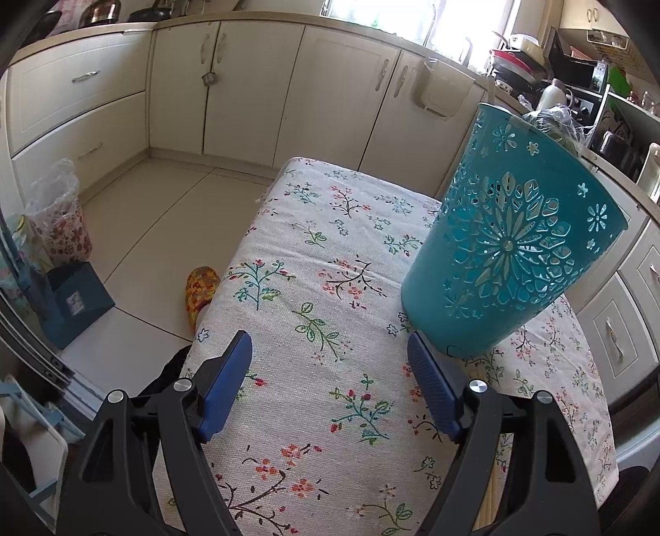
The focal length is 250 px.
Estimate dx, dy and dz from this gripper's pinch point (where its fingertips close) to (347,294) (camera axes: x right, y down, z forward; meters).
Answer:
(0.015, -0.015, 0.057)

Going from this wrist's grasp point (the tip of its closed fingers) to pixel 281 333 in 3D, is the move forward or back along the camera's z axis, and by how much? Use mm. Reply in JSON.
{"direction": "forward", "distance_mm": 19}

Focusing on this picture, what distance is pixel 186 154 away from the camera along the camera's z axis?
1.034 m

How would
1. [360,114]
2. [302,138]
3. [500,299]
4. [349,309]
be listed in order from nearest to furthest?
[500,299]
[349,309]
[360,114]
[302,138]

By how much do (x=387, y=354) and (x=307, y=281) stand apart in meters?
0.077

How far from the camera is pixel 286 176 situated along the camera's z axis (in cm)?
28.7

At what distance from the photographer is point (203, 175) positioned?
40.34 inches

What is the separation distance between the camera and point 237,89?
2.655 feet

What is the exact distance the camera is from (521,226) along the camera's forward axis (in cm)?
9.8

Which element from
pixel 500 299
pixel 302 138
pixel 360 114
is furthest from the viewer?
pixel 302 138

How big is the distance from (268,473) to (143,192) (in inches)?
45.62

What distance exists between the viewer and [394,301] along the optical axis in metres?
0.197

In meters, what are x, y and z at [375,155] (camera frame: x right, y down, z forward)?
(0.198, -0.469, 0.972)

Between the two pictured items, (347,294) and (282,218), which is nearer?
(347,294)

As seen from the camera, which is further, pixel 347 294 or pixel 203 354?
pixel 347 294

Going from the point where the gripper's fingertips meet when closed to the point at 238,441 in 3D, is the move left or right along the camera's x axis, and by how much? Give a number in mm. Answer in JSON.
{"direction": "left", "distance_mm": 43}

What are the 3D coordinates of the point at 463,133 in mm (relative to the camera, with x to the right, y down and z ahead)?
(552, -552, 824)

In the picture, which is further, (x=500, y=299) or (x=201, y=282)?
(x=201, y=282)

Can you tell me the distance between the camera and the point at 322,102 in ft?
2.762

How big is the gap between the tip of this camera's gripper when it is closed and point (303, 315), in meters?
0.037

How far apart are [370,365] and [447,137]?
3.382 ft

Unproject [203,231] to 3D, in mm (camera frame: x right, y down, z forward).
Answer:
(-426, -125, 795)

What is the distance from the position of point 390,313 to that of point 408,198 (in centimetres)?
21.2

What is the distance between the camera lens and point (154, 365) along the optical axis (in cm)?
45.8

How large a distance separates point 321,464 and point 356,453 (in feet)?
0.066

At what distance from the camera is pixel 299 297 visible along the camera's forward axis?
0.172 metres

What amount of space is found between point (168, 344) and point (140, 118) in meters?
1.104
